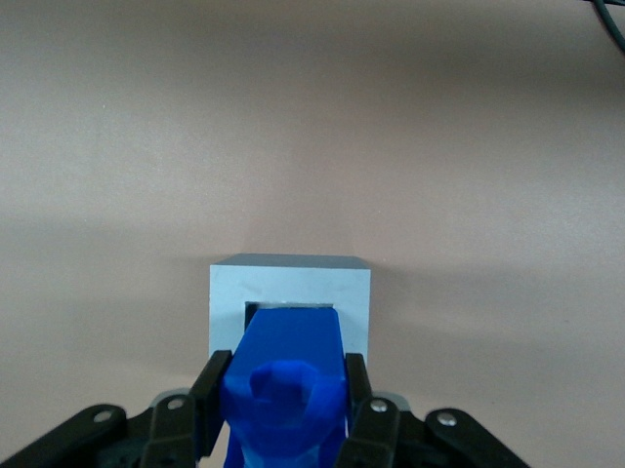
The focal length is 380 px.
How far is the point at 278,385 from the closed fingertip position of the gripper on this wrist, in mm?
20

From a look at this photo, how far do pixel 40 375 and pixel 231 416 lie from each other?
255mm

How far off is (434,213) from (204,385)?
0.221 m

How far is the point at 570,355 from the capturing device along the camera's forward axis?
295 mm

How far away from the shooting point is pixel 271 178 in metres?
0.286

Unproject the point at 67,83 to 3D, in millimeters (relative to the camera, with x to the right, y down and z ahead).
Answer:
(-188, -114, 281)

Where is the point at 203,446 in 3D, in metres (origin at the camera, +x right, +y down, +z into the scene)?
(-0.034, 0.063, 0.112)

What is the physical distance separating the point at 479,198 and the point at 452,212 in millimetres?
23

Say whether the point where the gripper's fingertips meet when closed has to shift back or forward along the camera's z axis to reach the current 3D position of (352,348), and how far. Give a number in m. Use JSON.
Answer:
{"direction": "forward", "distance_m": 0.058}

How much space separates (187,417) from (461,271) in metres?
0.242

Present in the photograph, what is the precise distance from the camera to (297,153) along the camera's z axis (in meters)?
0.286

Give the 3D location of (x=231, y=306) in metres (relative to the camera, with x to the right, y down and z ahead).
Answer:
(-0.047, 0.040, 0.210)

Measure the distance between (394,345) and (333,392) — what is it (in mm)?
181

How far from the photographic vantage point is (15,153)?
28.2 centimetres

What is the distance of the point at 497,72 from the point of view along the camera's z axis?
286mm

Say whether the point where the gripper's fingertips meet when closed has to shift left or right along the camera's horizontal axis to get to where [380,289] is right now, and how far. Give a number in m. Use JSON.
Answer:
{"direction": "right", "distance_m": 0.059}

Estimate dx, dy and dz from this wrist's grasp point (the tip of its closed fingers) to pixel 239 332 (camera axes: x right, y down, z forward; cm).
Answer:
(-3.4, 0.2, 5.6)

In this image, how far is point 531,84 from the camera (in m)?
0.287

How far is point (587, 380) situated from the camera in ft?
0.970

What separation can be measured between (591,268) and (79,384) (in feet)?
1.346

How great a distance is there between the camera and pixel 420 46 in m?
0.284

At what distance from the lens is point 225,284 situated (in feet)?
0.688
